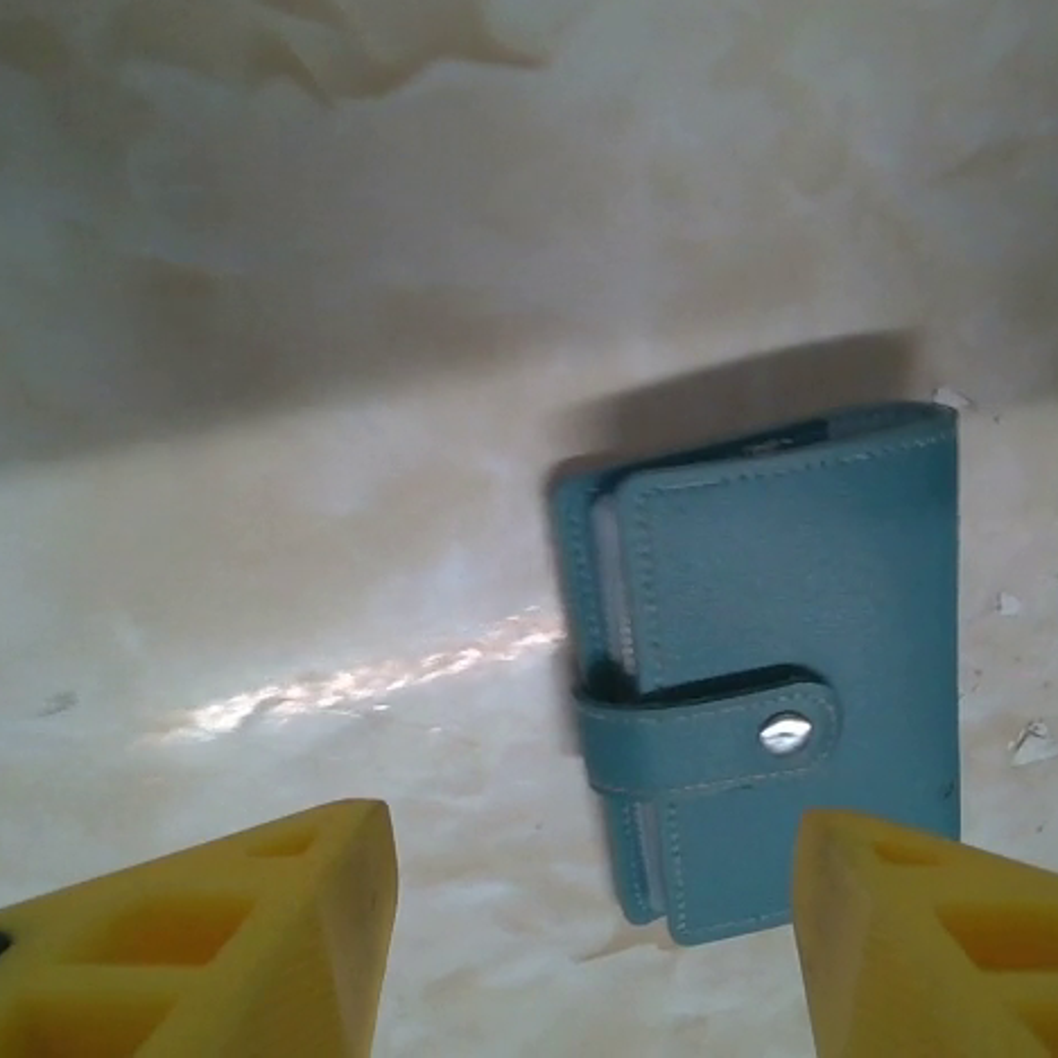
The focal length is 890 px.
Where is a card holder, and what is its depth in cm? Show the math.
Location: (785, 631)
Edge pixels: (575, 704), (958, 650)
Apparent size = sqrt((958 - 575)**2 + (704 - 650)**2) = 387 px
Physical size ~ 7.6 cm
Depth = focal length * physical size / apparent size = 890 * 7.6 / 387 = 17.5 cm
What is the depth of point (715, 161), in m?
0.16
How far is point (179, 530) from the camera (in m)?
0.15
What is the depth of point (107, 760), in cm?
15.6
